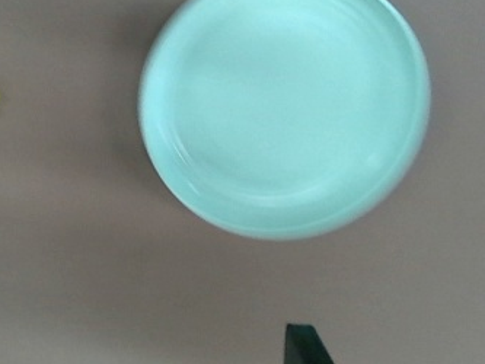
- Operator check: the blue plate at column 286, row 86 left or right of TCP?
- right
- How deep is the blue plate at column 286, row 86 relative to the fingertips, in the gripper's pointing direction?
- 25.4 centimeters
